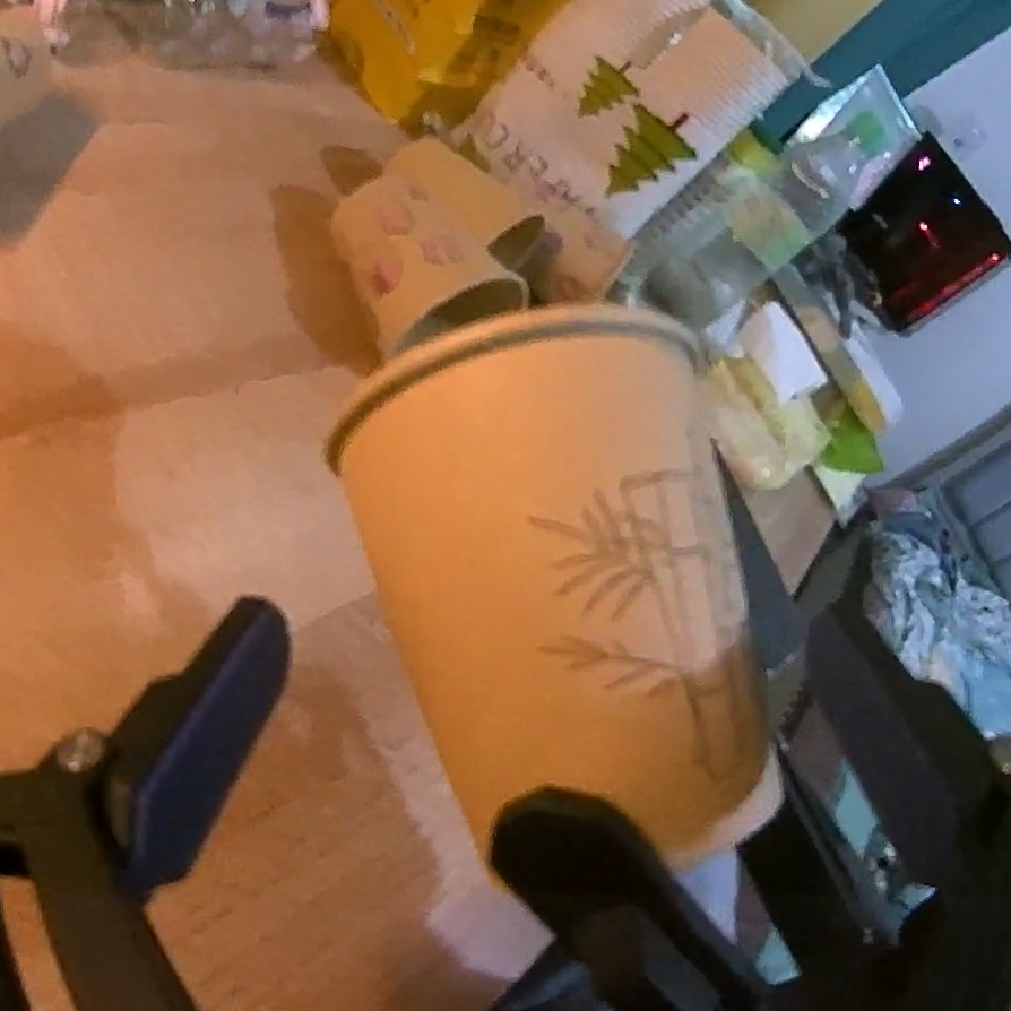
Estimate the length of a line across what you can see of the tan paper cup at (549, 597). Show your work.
Physical span ≈ 5.5 cm
Opposite edges: (388, 625), (739, 565)
Span in the image = √((739 − 388)² + (625 − 565)²) = 356 px
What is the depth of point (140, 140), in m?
0.281
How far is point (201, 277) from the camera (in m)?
0.270
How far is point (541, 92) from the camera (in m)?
0.412
